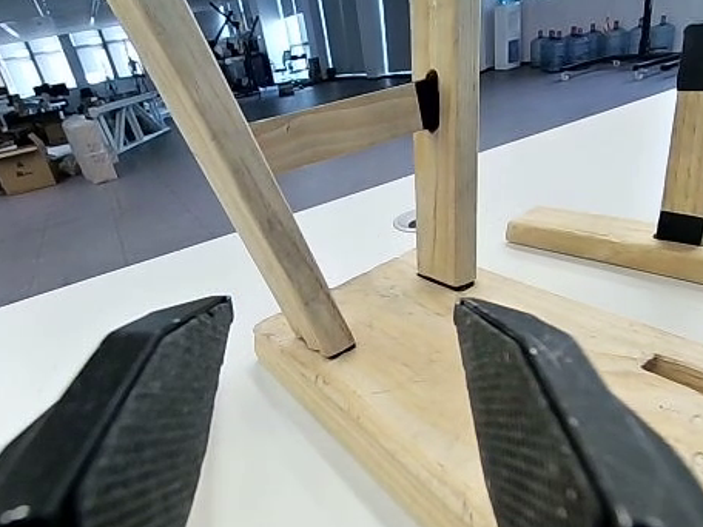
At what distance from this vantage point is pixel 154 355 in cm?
6.9

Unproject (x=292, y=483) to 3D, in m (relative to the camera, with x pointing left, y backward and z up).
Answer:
(0.026, -0.200, -0.096)

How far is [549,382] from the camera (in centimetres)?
6.4

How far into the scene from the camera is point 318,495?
7.55 inches

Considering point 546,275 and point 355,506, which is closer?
point 355,506

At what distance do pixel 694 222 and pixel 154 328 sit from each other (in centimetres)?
32.6

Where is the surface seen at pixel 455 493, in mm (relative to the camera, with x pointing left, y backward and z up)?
(-35, -154, -78)

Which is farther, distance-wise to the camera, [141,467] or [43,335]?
[43,335]

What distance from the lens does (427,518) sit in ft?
0.54

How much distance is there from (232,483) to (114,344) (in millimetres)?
160

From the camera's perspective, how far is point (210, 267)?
42.4cm

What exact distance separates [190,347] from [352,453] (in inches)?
5.73

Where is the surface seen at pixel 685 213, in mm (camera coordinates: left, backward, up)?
(-206, -291, 31)

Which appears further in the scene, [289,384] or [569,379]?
[289,384]

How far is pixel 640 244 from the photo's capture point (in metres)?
0.31

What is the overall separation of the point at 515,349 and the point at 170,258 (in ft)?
1.43

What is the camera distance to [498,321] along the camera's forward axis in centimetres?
8.2

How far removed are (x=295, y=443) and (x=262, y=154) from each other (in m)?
0.13

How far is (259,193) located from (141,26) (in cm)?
7.3

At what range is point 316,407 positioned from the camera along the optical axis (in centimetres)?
22.6

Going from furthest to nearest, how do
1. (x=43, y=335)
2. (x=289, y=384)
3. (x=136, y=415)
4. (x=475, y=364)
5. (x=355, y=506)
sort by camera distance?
(x=43, y=335) > (x=289, y=384) > (x=355, y=506) > (x=475, y=364) > (x=136, y=415)

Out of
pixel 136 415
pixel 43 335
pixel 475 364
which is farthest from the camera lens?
pixel 43 335

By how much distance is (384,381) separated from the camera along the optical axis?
21.1 cm
